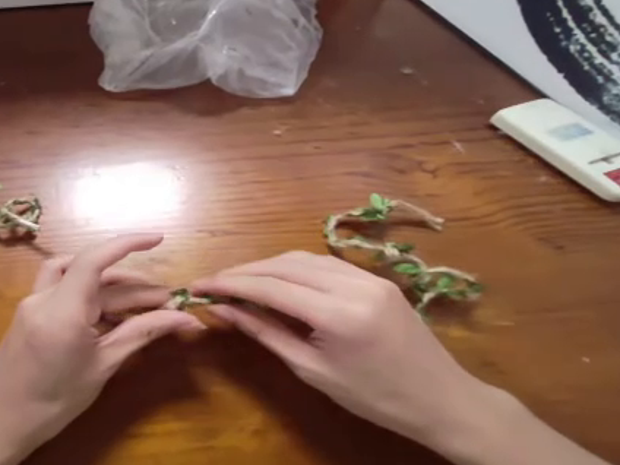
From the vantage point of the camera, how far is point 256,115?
1.343ft

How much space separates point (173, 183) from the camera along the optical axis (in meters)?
0.345

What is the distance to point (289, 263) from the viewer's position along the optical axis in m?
0.262

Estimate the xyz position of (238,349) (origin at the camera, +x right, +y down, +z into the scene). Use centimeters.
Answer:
(-4.5, 9.3, 29.8)

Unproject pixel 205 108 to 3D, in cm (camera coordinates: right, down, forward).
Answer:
(-9.1, -14.9, 40.1)

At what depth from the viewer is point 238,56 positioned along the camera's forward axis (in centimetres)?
37.8

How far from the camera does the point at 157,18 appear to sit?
388 millimetres

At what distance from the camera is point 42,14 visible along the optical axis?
42.2 centimetres

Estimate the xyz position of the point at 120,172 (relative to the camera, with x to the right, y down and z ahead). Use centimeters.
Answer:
(-14.6, -6.1, 33.9)

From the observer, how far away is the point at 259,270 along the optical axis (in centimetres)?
25.5

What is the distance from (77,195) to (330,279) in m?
0.204

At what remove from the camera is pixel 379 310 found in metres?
0.231

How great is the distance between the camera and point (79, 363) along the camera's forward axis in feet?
0.667

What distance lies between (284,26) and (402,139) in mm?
172

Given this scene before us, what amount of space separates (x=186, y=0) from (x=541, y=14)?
1.019 feet

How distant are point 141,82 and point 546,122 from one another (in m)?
0.333

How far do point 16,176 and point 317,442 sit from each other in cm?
30.4
